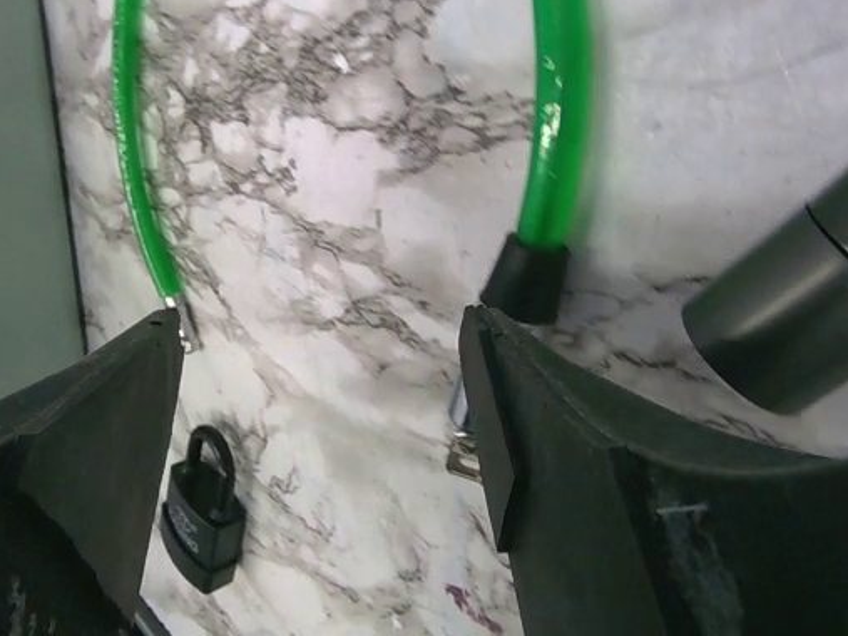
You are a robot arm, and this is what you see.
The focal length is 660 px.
> Of the grey cylinder at (786,325) or the padlock, which one would someone be wrong to call the one on the left in this photo?
the grey cylinder
> If the arm on the image's right takes whichever of the two is further right, which does it take, the grey cylinder at (786,325) or the padlock?
the grey cylinder
> Would the grey cylinder at (786,325) need a longer hook than the padlock to pull it in to the camera?
no
> Sweeping a ruler's edge top-to-bottom across the picture, which object does it meet first, the padlock or the grey cylinder at (786,325)?
the grey cylinder
